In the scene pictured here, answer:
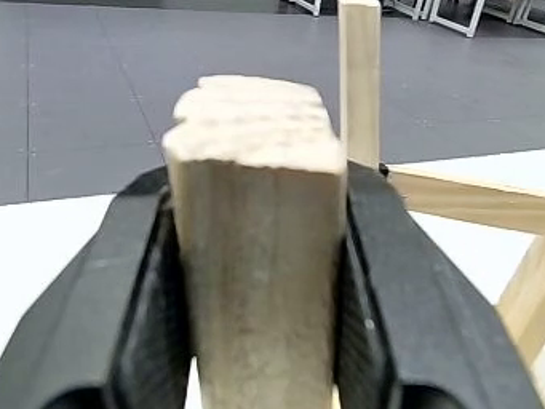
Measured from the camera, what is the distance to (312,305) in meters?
0.07

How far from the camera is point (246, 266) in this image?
6.8 cm

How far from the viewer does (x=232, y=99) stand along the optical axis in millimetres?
79

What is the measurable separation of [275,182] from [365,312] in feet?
0.06

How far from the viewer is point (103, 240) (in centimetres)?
6.7

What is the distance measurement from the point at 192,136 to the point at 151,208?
0.042ft

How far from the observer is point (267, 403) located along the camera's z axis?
0.08 metres

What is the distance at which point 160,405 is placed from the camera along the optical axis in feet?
0.22

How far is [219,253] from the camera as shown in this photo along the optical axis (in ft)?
0.22

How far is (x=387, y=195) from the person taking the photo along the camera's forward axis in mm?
73

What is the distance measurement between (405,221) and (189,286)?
0.106 feet

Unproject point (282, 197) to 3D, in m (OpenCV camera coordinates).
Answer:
(0.001, -0.001, 0.063)

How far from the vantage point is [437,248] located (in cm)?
6.4

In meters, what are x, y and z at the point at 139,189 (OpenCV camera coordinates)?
(-0.021, -0.003, 0.076)

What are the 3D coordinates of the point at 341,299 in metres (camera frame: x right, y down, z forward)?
(0.010, 0.014, 0.071)

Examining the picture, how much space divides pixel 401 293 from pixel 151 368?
0.03 meters
